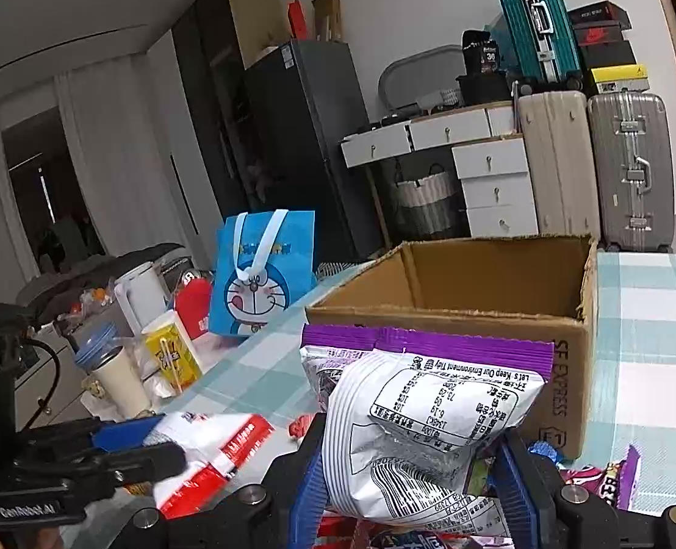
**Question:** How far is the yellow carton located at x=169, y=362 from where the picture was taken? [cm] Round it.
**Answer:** 63

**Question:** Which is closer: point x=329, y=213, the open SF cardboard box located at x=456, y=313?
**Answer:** open SF cardboard box located at x=456, y=313

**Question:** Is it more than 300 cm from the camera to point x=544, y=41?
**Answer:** Nope

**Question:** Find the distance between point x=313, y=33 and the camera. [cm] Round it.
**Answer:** 229

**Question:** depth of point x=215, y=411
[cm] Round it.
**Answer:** 40

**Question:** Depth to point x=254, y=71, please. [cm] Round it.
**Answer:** 226

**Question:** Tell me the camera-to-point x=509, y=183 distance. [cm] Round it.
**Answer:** 165

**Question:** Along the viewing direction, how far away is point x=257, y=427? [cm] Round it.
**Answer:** 23

